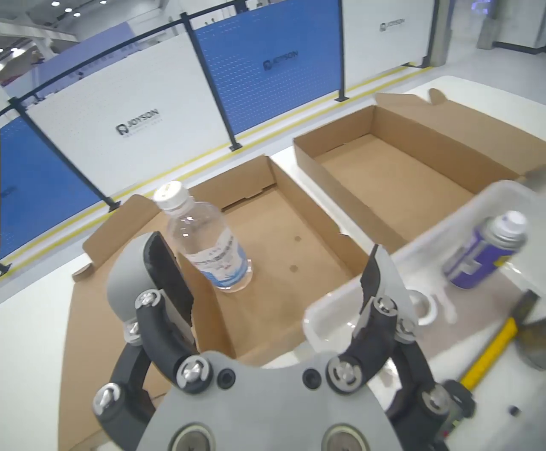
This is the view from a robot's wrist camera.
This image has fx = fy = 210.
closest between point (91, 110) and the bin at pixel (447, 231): The bin at pixel (447, 231).
